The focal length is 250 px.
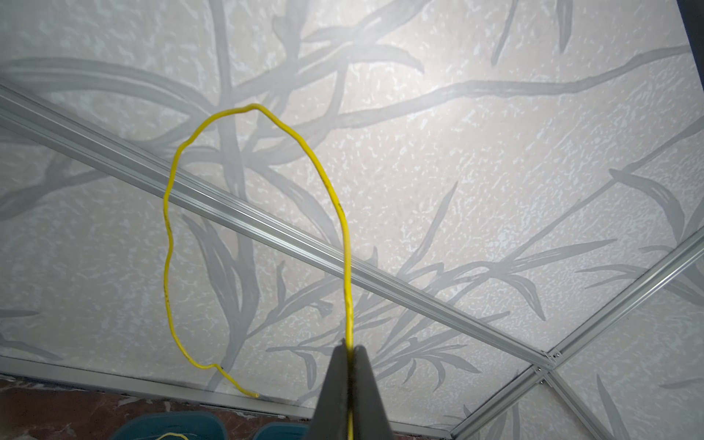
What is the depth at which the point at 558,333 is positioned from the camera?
695mm

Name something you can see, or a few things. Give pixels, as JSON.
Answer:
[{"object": "yellow cable", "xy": [346, 267]}]

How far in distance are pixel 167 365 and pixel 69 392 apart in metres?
0.125

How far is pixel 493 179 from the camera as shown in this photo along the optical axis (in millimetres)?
426

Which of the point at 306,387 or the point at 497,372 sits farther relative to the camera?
the point at 497,372

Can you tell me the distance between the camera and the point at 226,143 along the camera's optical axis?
0.318 m

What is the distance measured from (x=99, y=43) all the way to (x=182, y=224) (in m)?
0.203

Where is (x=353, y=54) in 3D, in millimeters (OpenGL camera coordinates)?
(3, 188, -302)

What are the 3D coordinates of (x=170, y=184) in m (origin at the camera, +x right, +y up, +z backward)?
(-0.202, 0.036, -0.277)

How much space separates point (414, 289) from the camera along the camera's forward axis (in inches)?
18.95

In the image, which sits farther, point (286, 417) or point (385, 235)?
point (286, 417)

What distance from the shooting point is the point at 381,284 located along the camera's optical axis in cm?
43.3

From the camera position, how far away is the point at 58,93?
0.261 meters

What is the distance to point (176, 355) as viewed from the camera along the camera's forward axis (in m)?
0.463

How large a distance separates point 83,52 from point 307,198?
10.75 inches

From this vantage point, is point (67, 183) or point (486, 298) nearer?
point (67, 183)

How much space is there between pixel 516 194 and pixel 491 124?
0.481 ft

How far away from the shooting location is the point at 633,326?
2.079ft
